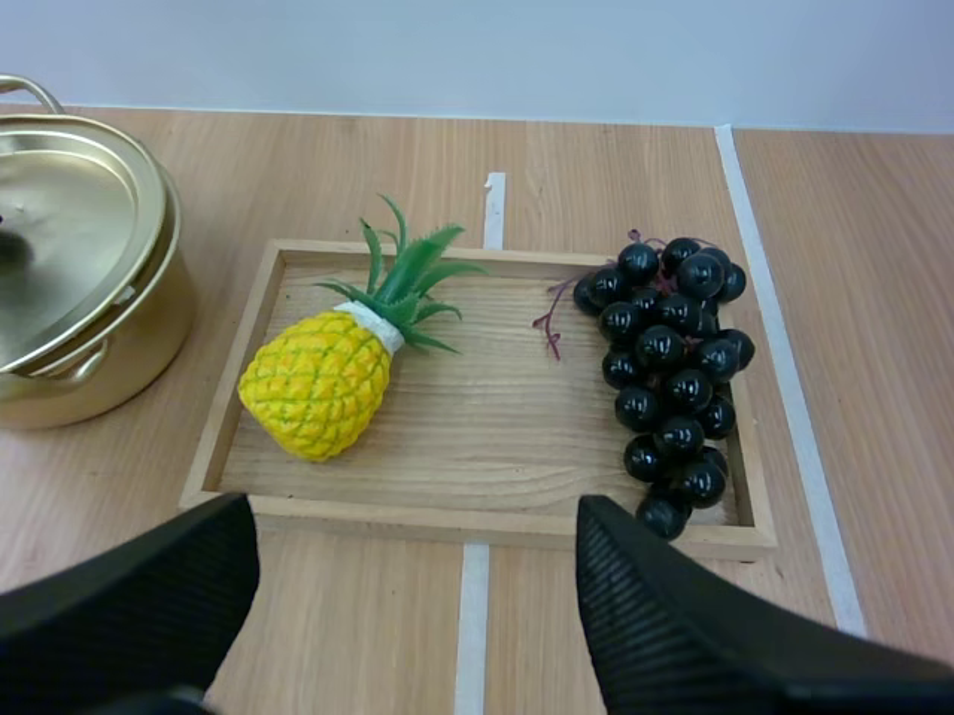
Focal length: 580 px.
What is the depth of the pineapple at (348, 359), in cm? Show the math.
Real size ≈ 12.5 cm
Opposite edges: (280, 446), (455, 225)
Size in the image = sqrt((455 - 280)^2 + (446 - 225)^2) = 282 px
Distance from the camera = focal length * real size / size in the image = 580 * 12.5 / 282 = 25.7 cm
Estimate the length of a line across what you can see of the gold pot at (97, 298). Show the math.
Real size ≈ 15.6 cm
Opposite edges: (96, 122), (96, 413)
Size in the image = 413 - 122 = 291 px
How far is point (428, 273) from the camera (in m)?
0.282
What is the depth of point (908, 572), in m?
0.261
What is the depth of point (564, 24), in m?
0.366
